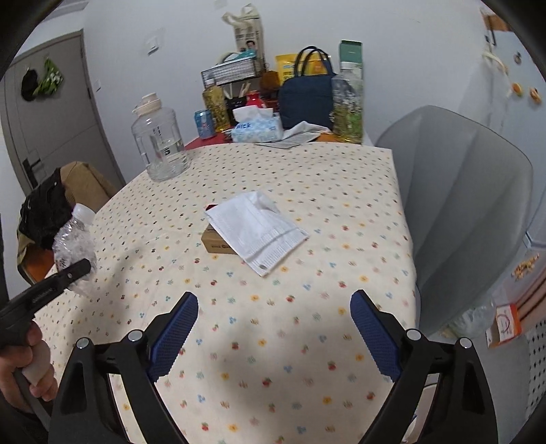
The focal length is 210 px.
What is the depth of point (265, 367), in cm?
15.6
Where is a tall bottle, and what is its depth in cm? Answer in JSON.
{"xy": [348, 102], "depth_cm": 43.2}
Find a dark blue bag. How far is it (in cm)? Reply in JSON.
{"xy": [305, 96], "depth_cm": 52.1}
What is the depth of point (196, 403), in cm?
13.0
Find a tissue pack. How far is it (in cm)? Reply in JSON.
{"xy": [257, 128], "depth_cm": 52.4}
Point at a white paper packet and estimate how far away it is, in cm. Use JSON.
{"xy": [256, 232], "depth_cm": 23.1}
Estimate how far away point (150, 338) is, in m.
0.07
